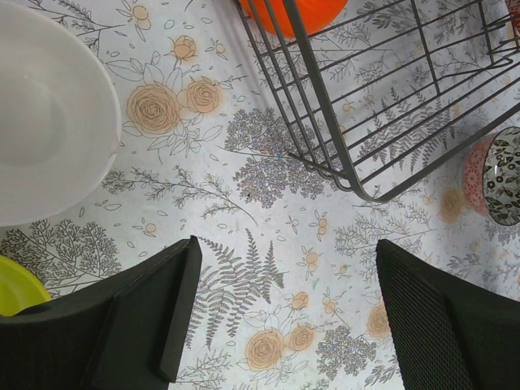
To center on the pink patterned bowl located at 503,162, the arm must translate right.
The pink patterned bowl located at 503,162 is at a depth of 0.454 meters.
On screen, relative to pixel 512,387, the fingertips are higher.
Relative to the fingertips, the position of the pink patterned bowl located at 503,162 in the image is higher.
